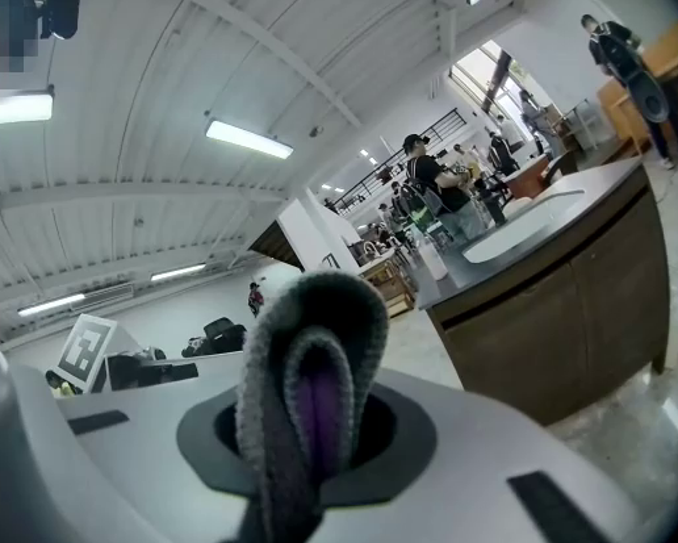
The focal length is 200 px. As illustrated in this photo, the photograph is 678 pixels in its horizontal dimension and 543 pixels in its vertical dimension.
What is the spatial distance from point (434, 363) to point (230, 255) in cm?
507.8

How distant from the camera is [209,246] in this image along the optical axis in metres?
3.766

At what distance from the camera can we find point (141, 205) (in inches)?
68.07

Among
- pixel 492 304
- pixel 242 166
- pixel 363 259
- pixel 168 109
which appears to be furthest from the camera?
pixel 363 259

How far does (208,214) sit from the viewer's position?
9.557 ft

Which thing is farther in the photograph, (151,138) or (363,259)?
(363,259)

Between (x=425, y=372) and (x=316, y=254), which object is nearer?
(x=425, y=372)

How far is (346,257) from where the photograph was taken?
3.517 metres

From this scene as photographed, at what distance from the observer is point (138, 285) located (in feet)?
10.424

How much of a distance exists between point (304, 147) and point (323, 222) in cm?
134.7

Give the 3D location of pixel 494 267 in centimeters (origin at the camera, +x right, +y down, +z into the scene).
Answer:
(39.5, -0.6, 44.6)

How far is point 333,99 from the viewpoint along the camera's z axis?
2002 mm

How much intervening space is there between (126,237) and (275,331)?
363.6 centimetres

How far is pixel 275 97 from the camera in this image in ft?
5.587

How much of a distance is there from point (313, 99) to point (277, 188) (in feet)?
6.255

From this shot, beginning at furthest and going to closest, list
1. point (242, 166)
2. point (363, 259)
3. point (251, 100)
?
point (363, 259) > point (242, 166) > point (251, 100)

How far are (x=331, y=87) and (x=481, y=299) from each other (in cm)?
287.1

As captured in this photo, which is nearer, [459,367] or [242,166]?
[459,367]

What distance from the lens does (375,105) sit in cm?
265.9

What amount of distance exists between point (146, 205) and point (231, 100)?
1.747 m

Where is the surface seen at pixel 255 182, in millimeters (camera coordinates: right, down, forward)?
(-1386, -1519, 2968)

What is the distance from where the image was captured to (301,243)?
4331 millimetres

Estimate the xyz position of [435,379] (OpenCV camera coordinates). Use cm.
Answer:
(68.5, 74.6, 125.4)
